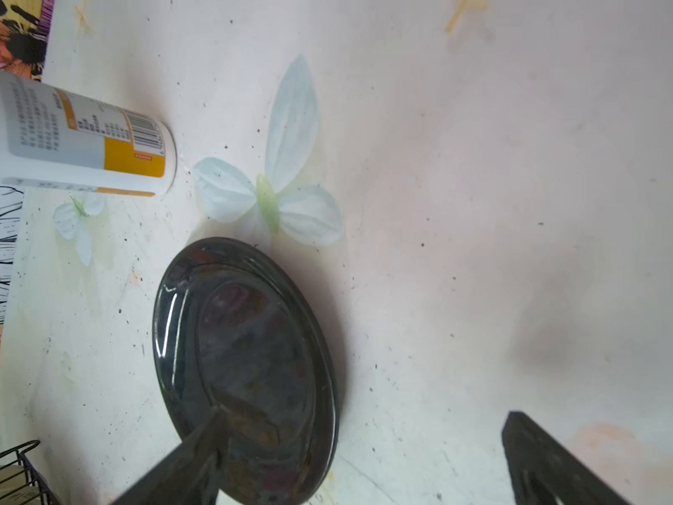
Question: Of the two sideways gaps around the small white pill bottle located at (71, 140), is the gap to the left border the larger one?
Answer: No.

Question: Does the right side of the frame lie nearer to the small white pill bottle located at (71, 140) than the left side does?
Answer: No.

